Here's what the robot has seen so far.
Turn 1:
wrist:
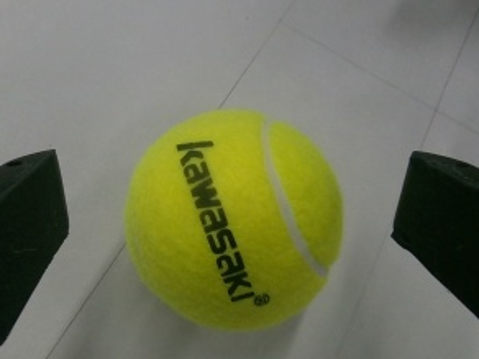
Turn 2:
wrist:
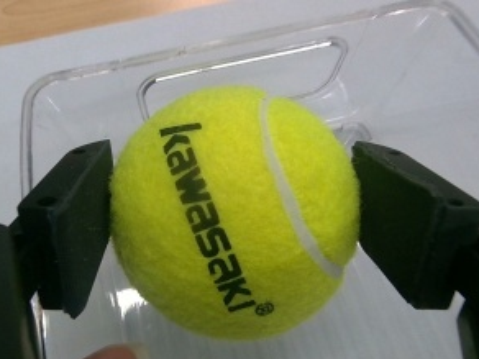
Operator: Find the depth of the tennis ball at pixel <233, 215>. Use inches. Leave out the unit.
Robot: 3.2
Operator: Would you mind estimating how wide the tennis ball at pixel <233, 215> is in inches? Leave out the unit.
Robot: 2.6
